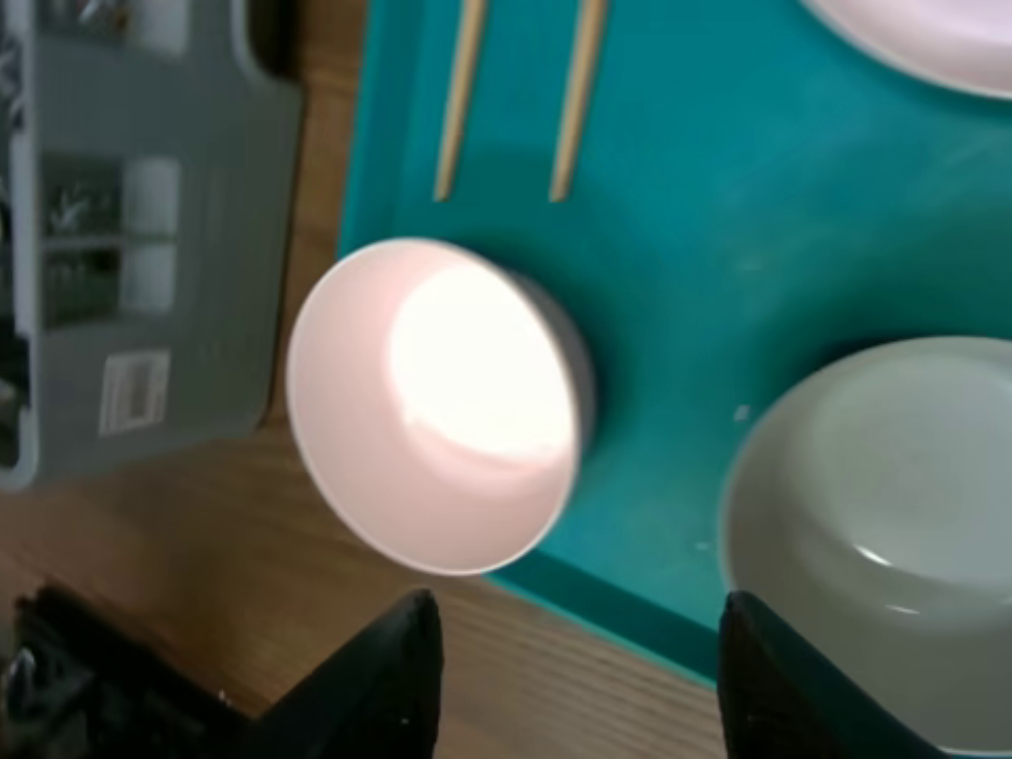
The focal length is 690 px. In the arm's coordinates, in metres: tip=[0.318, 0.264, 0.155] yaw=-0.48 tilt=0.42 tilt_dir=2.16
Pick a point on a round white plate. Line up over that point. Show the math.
Round white plate: at (1006, 49)
Going straight down, the gripper lands at: (744, 379)
Offset right in the picture ≈ 0.066 m
Offset up in the picture ≈ 0.100 m
Picture right, in the arm's axes = (cos(yaw), sin(yaw)) = (cos(-0.48), sin(-0.48)) = (0.887, -0.462)
Picture up, in the arm's axes = (-sin(yaw), cos(yaw)) = (0.462, 0.887)
Move = offset right × picture right + offset up × picture up = 0.066 × (0.887, -0.462) + 0.100 × (0.462, 0.887) = (0.105, 0.058) m
Target = tip + move = (0.318, 0.264) + (0.105, 0.058) = (0.423, 0.322) m
Distance to move = √(0.105² + 0.058²) = 0.120 m
Already lined up (within 0.02 m)? 0.120 ≥ 0.02, so no
